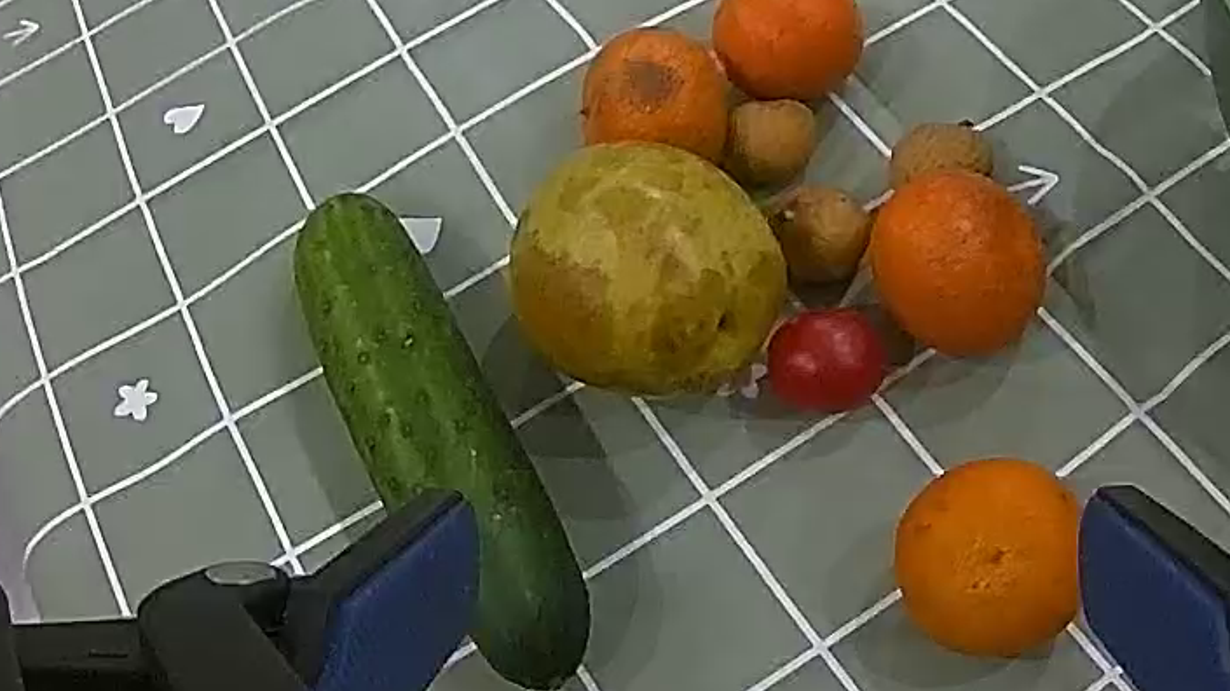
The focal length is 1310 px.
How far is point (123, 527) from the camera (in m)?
0.318
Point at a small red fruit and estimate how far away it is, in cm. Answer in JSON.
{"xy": [822, 356], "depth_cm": 31.6}
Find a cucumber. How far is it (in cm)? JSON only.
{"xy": [424, 419], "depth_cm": 29.6}
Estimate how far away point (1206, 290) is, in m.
0.339
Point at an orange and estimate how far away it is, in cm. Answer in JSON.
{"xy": [988, 545], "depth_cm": 26.8}
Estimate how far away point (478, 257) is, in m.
0.363
